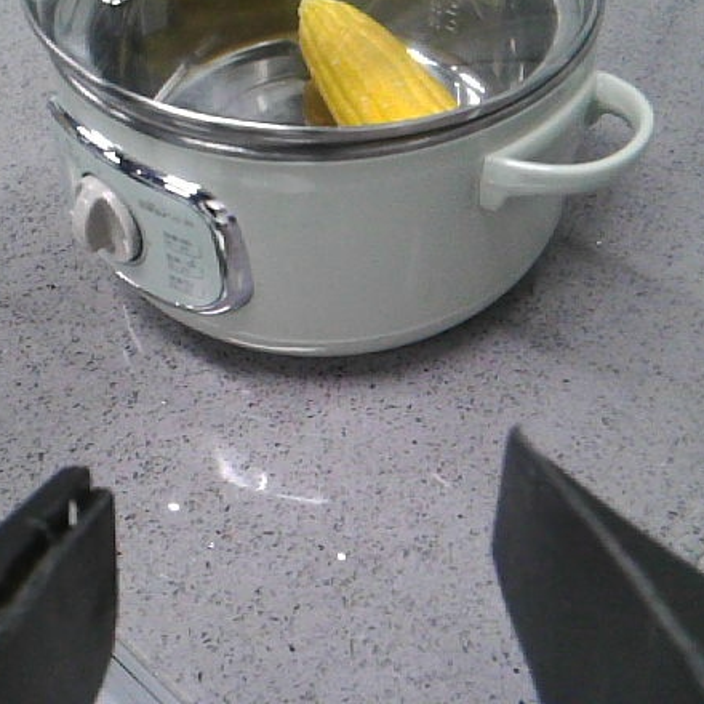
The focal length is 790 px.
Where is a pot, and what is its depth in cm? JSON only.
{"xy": [287, 236], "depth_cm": 29.4}
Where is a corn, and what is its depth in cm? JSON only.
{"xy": [370, 80], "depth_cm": 36.8}
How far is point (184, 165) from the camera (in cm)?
28.6
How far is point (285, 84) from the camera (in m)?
0.453
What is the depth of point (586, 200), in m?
0.441
